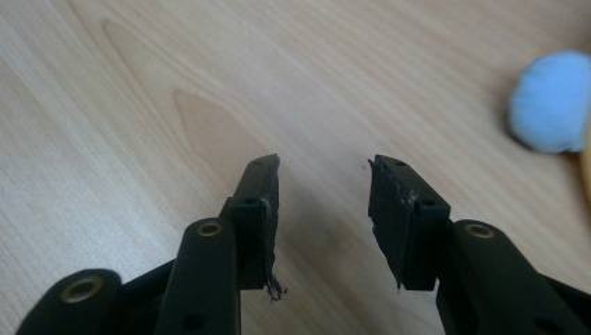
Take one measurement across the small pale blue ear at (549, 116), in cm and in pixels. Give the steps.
Real span ≈ 4.1 cm
Edge pixels: (549, 55), (549, 151)
Span in the image = 151 - 55 = 96 px
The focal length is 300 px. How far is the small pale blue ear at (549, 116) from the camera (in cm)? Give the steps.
Distance from the camera = focal length * real span / span in the image = 300 * 4.1 / 96 = 12.8 cm
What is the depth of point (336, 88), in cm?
14.8
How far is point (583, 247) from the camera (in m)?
0.126
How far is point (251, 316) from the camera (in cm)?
10.9
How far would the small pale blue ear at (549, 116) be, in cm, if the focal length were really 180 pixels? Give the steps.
Distance from the camera = focal length * real span / span in the image = 180 * 4.1 / 96 = 7.7 cm
